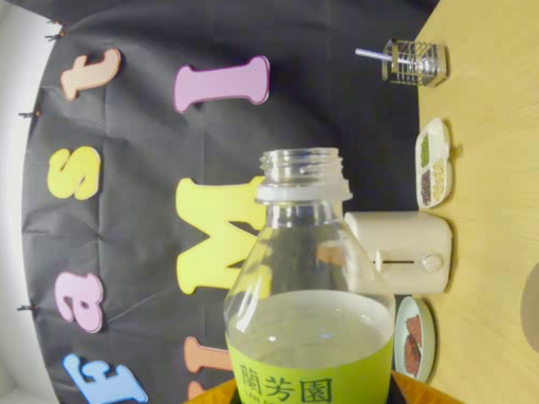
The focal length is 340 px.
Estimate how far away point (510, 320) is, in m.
0.363
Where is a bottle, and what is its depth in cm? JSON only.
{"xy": [310, 308], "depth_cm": 9.3}
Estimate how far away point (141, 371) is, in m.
0.943
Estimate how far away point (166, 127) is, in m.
0.850
